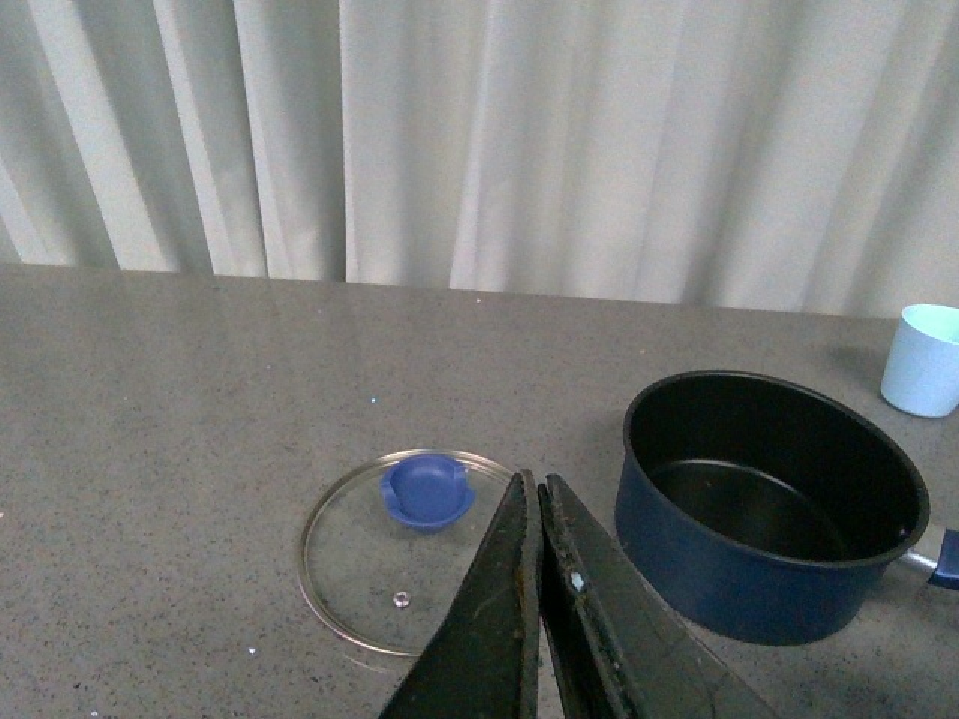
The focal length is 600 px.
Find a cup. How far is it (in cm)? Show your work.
Pixel: (920, 378)
Edges: (920, 304), (920, 415)
Apparent span = 415 - 304 = 111 px
True span: about 10.0 cm
Distance = focal length * true span / apparent span = 600 * 10.0 / 111 = 54.1 cm
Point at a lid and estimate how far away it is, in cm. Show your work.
Pixel: (381, 580)
Edges: (343, 635), (432, 451)
Apparent span = sqrt((432 - 343)^2 + (635 - 451)^2) = 204 px
True span: about 11.9 cm
Distance = focal length * true span / apparent span = 600 * 11.9 / 204 = 35.0 cm
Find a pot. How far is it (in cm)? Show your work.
Pixel: (767, 505)
Edges: (787, 382), (787, 643)
Apparent span = 643 - 382 = 261 px
True span: about 16.9 cm
Distance = focal length * true span / apparent span = 600 * 16.9 / 261 = 38.9 cm
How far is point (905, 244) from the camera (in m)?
0.661
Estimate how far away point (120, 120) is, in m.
0.649
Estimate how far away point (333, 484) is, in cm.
43.5
